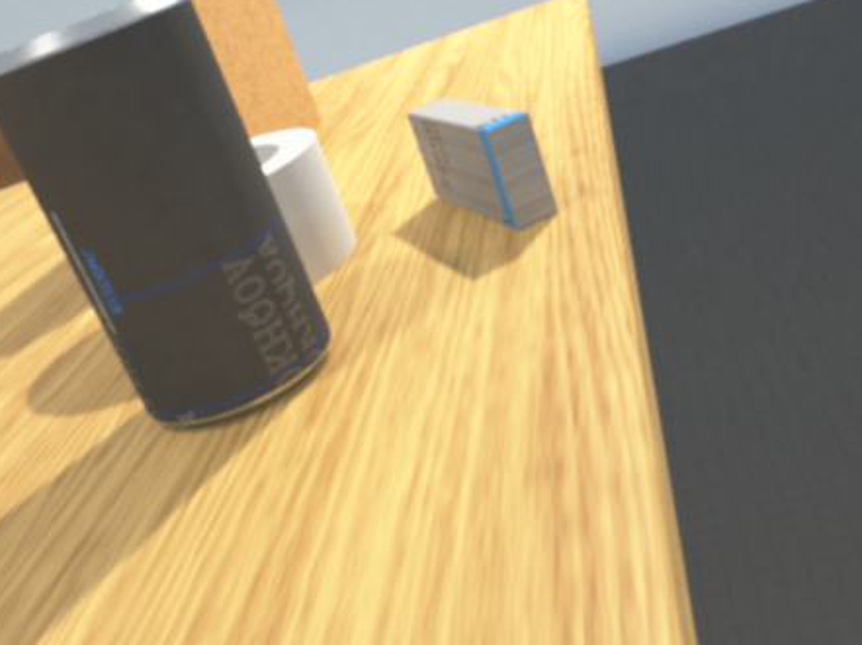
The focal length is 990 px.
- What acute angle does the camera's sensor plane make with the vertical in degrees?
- approx. 23°
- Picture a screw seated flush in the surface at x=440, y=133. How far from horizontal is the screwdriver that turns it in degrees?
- approx. 0°
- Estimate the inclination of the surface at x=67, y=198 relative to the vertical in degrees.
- approx. 0°
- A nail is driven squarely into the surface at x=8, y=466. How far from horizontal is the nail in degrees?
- approx. 90°
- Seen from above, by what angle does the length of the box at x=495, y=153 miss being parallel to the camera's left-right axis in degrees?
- approx. 68°
